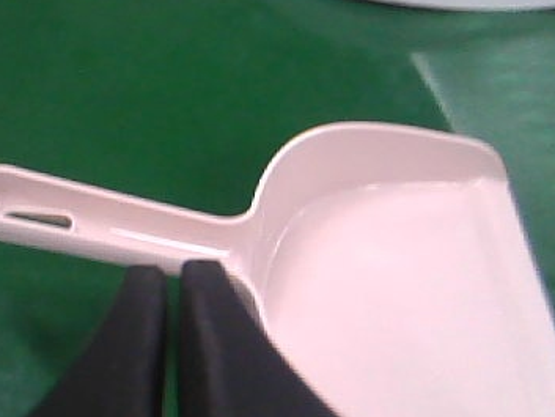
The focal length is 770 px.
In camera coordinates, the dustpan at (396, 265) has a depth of 43.6 cm.
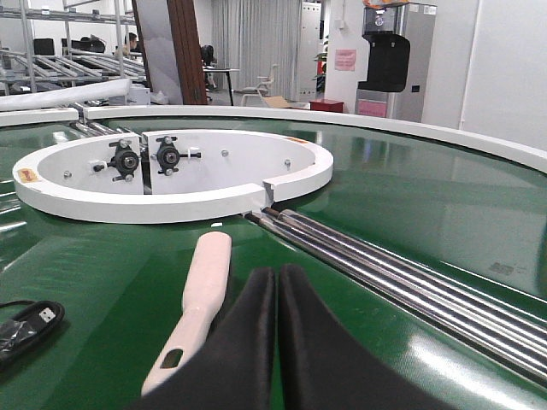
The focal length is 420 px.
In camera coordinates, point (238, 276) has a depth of 50.6 cm.
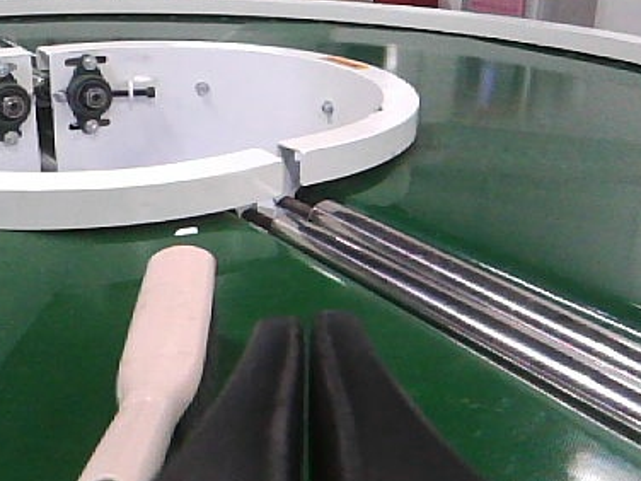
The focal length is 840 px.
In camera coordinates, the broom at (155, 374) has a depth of 35.9 cm.
